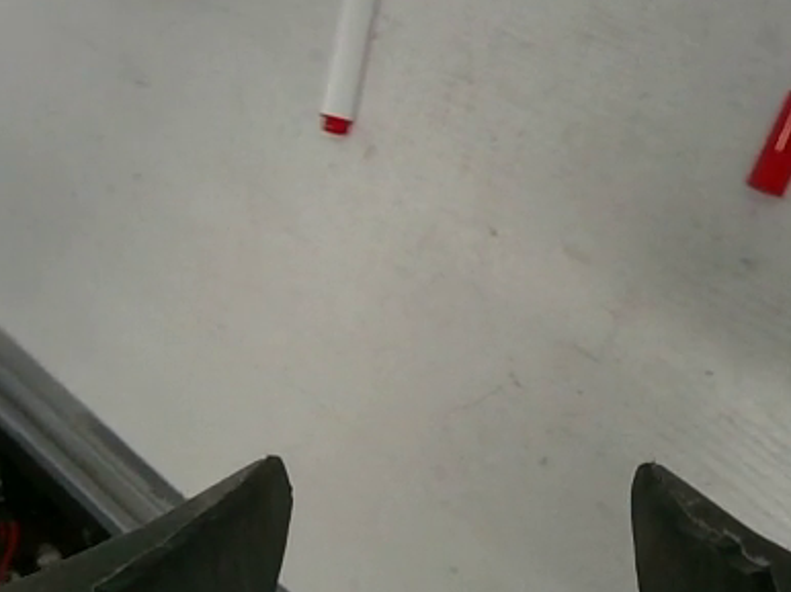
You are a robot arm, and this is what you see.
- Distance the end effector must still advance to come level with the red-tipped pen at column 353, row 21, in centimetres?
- About 23.7 centimetres, forward only.
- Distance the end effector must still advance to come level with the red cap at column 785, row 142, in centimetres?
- About 13.3 centimetres, forward only.
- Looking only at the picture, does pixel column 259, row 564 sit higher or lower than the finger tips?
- In the picture, pixel column 259, row 564 appears lower than the finger tips.
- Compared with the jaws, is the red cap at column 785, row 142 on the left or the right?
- For the red cap at column 785, row 142, it's right.
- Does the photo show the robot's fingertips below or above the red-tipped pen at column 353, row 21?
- In the photo, the robot's fingertips are below the red-tipped pen at column 353, row 21.
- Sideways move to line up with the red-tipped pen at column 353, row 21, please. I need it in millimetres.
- Maybe 51 millimetres to the left.
